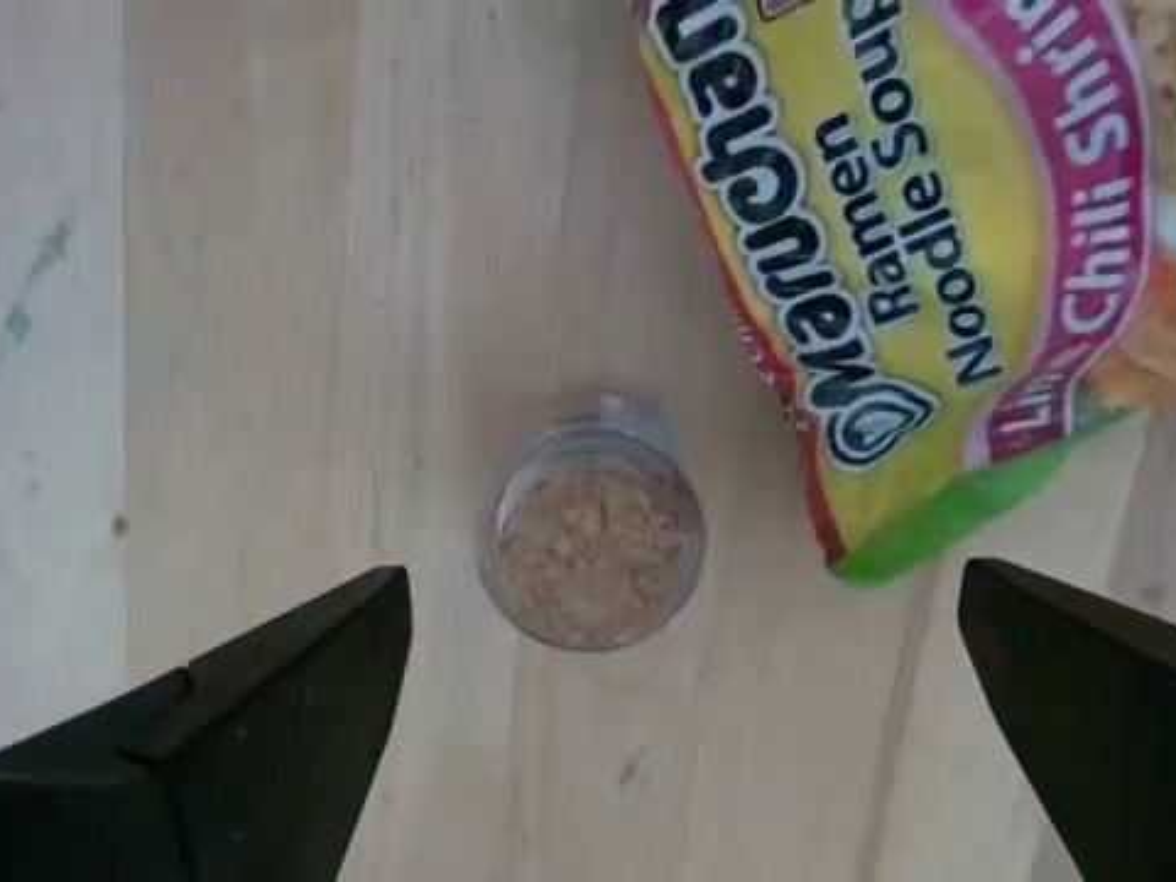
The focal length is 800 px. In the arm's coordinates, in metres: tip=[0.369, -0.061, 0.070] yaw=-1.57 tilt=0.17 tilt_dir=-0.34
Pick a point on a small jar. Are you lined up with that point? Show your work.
Small jar: at (594, 520)
Where the gripper would land: (664, 547)
Error right in the picture ~ -0.011 m
Error up in the picture ~ 0.004 m
Picture right, in the arm's axes = (cos(yaw), sin(yaw)) = (cos(-1.57), sin(-1.57)) = (0.001, -1.000)
Picture up, in the arm's axes = (-sin(yaw), cos(yaw)) = (1.000, 0.001)
Move = error right * picture right + error up * picture up = -0.011 * (0.001, -1.000) + 0.004 * (1.000, 0.001) = (0.004, 0.011) m
Target = tip + move = (0.369, -0.061) + (0.004, 0.011) = (0.373, -0.050) m
Length of the move = sqrt(0.004**2 + 0.011**2) = 0.012 m
Lined up (within 0.02 m)? 0.012 < 0.02, so yes
